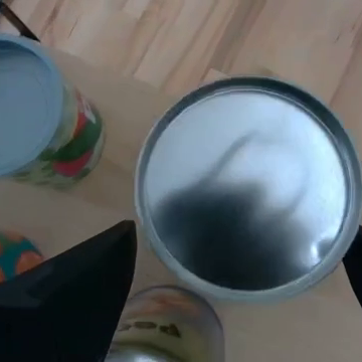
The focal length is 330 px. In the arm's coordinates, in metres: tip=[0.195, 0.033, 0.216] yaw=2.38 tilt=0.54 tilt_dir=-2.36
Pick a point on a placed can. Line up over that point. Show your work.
Placed can: pixel (246, 186)
Going straight down, the gripper lands at: (246, 240)
Gap right in the picture ≈ -0.002 m
Gap up in the picture ≈ 0.015 m
Picture right, in the arm's axes = (cos(yaw), sin(yaw)) = (cos(2.38), sin(2.38)) = (-0.724, 0.690)
Picture up, in the arm's axes = (-sin(yaw), cos(yaw)) = (-0.690, -0.724)
Move = gap right × picture right + gap up × picture up = -0.002 × (-0.724, 0.690) + 0.015 × (-0.690, -0.724) = (-0.009, -0.012) m
Goal = tip + move = (0.195, 0.033) + (-0.009, -0.012) = (0.186, 0.021) m
Distance to move = √((-0.009)² + (-0.012)²) = 0.015 m
Lined up before the move (within 0.02 m)? 0.015 < 0.02, so yes
